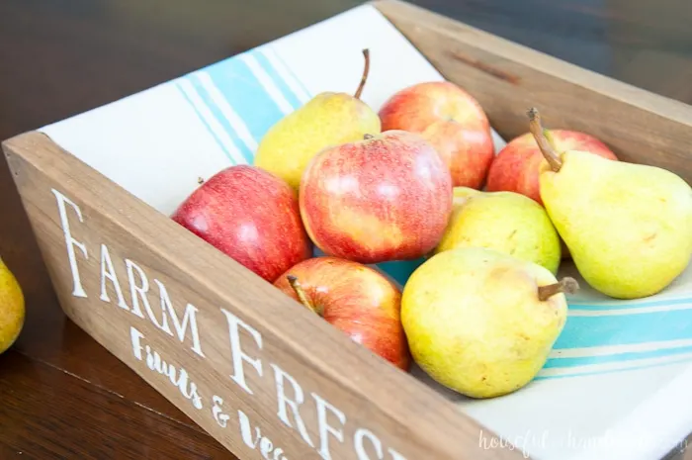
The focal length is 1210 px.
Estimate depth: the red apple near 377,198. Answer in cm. 55.6 cm or so.
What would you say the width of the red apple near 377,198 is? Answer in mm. Somewhere near 71 mm.
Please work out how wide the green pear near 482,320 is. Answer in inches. Probably around 2.7 in.
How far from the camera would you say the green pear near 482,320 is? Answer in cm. Estimated at 50.6 cm.
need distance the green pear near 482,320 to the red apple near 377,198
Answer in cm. It comes to 8.4 cm.
